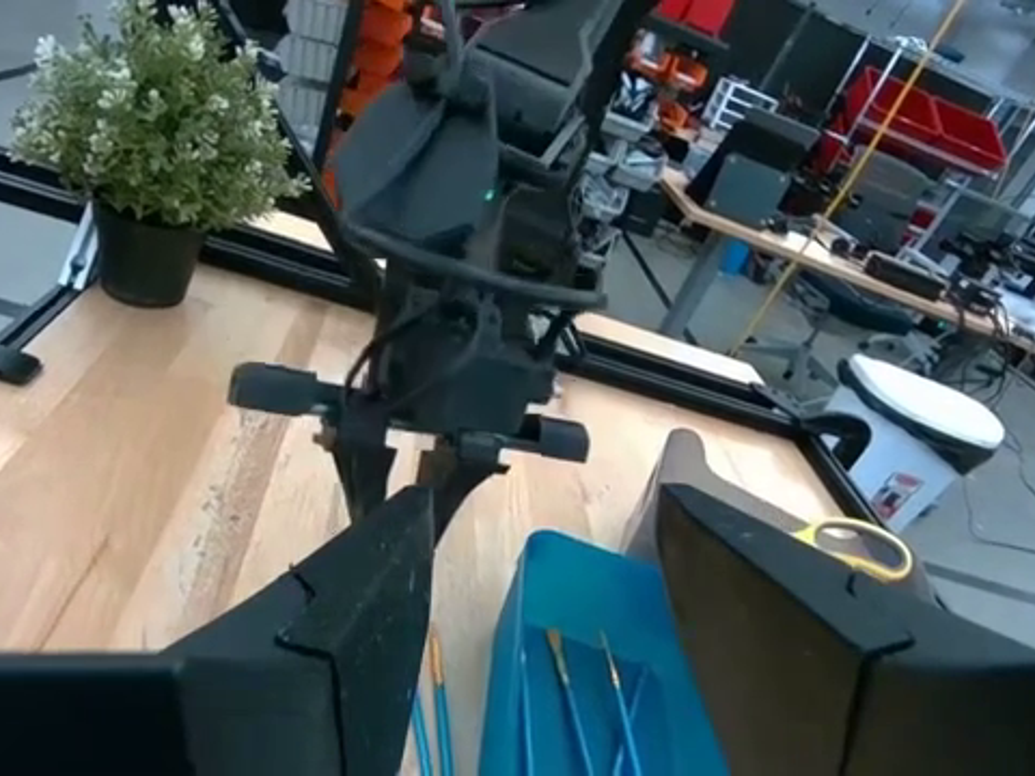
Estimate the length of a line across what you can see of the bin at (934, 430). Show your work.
Physical size: about 44.8 cm
Edges: (848, 360), (952, 484)
Size in pixels = sqrt((952 - 848)^2 + (484 - 360)^2) = 162 px
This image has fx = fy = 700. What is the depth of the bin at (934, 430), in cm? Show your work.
Distance = focal length * physical size / size in pixels = 700 * 44.8 / 162 = 193.6 cm
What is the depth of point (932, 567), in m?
2.452
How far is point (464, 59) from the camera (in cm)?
27.1
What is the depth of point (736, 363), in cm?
90.0
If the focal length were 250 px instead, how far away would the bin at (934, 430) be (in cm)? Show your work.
Distance = focal length * physical size / size in pixels = 250 * 44.8 / 162 = 69.1 cm
